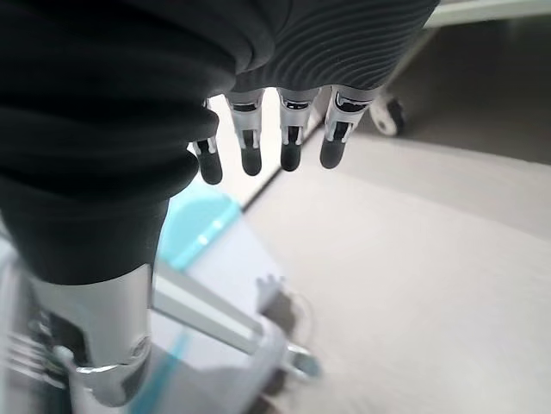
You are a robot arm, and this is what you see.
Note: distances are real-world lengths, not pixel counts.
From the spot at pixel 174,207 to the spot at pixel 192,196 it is 3.3 cm.
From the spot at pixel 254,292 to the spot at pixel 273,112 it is 74.4 cm.
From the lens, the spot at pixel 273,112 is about 104.7 cm away.
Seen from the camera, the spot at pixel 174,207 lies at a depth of 41.2 cm.
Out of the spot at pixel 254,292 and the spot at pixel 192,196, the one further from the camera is the spot at pixel 254,292.
